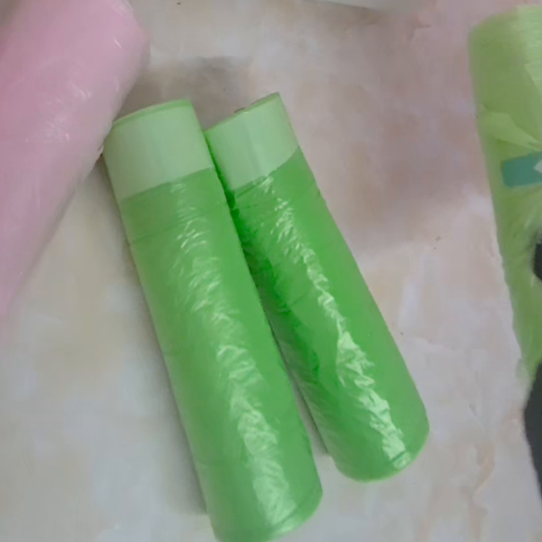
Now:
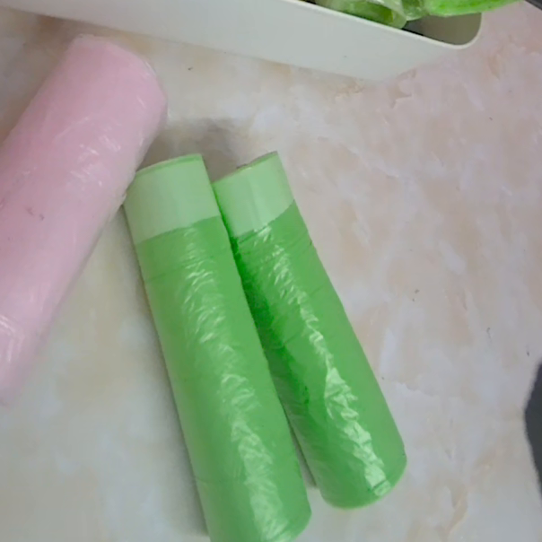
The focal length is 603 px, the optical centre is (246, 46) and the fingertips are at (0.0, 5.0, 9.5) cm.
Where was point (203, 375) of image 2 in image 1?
[197, 346]
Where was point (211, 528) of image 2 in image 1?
[211, 509]
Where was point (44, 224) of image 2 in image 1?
out of view
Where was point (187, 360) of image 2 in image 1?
[178, 330]
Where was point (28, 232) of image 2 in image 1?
out of view
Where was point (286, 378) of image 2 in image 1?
[293, 343]
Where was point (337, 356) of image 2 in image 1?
[350, 319]
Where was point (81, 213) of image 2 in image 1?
[44, 172]
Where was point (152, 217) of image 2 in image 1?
[137, 171]
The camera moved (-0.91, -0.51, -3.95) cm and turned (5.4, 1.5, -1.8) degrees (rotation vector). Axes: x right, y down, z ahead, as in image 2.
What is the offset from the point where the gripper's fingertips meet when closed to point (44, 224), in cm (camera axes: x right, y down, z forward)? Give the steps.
In image 1: out of view, so can't triangulate
Estimated depth ≈ 22.2 cm
Right of the camera ≈ -7.4 cm
Down from the camera ≈ 6.1 cm
From the fingertips = (right, down, depth) − fingertips = (-7.4, 6.1, 22.2) − (0.0, 5.0, 9.5) = (-7.4, 1.1, 12.7) cm
Between the fingers? no
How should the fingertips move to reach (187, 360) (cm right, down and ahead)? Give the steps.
In image 1: (178, 330)
Lens distortion: small, but non-square pixels can throw off triangulation
Estimated depth ≈ 24.4 cm
Right of the camera ≈ -2.4 cm
Down from the camera ≈ 11.9 cm
From the fingertips = (right, down, depth) − fingertips = (-2.4, 11.9, 24.4) − (0.0, 5.0, 9.5) = (-2.4, 6.9, 14.9) cm
Between the fingers? no
